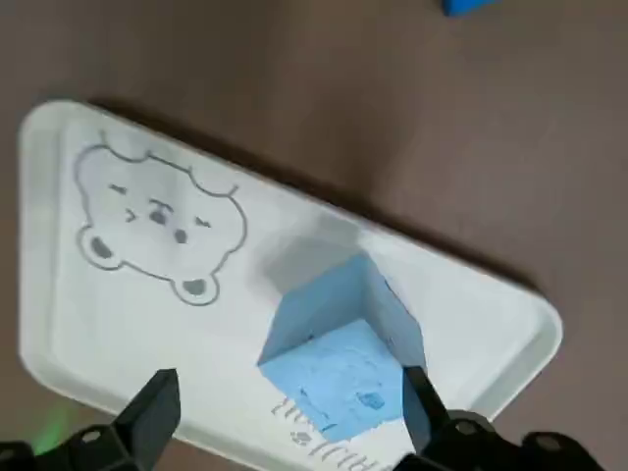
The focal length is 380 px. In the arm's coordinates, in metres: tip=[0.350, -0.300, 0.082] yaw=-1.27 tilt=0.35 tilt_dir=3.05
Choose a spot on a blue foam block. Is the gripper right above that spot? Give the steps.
Blue foam block: at (343, 378)
Going straight down, the gripper lands at: (299, 351)
Error right in the image ≈ 0.020 m
Error up in the image ≈ -0.011 m
Image right, in the arm's axes = (cos(yaw), sin(yaw)) = (cos(-1.27), sin(-1.27)) = (0.296, -0.955)
Image up, in the arm's axes = (-sin(yaw), cos(yaw)) = (0.955, 0.296)
Move = error right · image right + error up · image up = 0.020 · (0.296, -0.955) + (-0.011) · (0.955, 0.296) = (-0.005, -0.022) m
Goal = tip + move = (0.350, -0.300) + (-0.005, -0.022) = (0.345, -0.322) m
Length of the move = √((-0.005)² + (-0.022)²) = 0.023 m
Lined up (within 0.02 m)? 0.023 ≥ 0.02, so no
